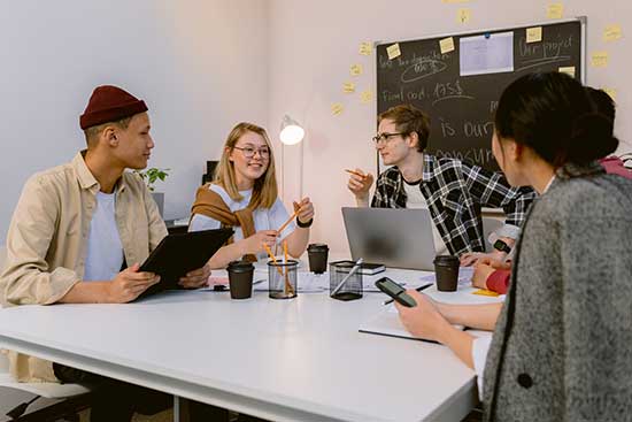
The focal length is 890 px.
**Question:** How far away from the viewer does the black clipboard sit?
Options: 1.4 m | 5.4 m | 0.7 m | 2.8 m
**Answer:** 2.8 m

**Question:** Range to the white paper on chalkboard at (486,54)?
Options: 8.4 m | 29.0 m | 15.6 m | 4.5 m
**Answer:** 4.5 m

**Question:** Checking: how far is the smartphone from my camera right now?
Options: 1.5 m | 2.4 m | 3.9 m
**Answer:** 2.4 m

**Question:** What's the depth of the open laptop in this frame?
Options: 3.1 m | 6.3 m
**Answer:** 3.1 m

**Question:** What's the camera depth reading for the black chalkboard at (472,91)?
Options: 9.0 m | 17.9 m | 4.6 m | 35.6 m
**Answer:** 4.6 m

**Question:** Which is nearer to us in this shot, the spot at pixel (60,342) or the blackboard frame?
Options: the spot at pixel (60,342) | the blackboard frame
**Answer:** the spot at pixel (60,342)

**Question:** Find the distance between the spot at pixel (323,109) and the camera.
Options: 9.6 m | 33.5 m | 5.1 m | 17.9 m
**Answer:** 5.1 m

**Question:** Which is at a greater distance from the camera, the spot at pixel (613,75) or the spot at pixel (106,302)?
Options: the spot at pixel (106,302) | the spot at pixel (613,75)
**Answer:** the spot at pixel (613,75)

